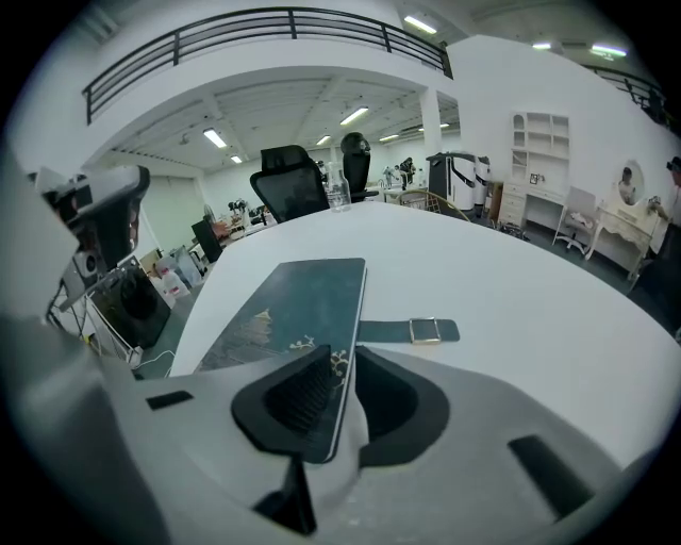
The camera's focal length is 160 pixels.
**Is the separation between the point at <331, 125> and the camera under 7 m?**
yes

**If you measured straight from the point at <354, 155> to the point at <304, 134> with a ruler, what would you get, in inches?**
about 198.8 in

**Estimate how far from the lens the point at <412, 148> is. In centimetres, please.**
about 532.0 cm

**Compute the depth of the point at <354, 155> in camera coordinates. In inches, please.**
about 40.3 in

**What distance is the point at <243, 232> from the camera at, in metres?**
about 5.147 m

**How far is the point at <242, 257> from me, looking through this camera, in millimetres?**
about 358 mm

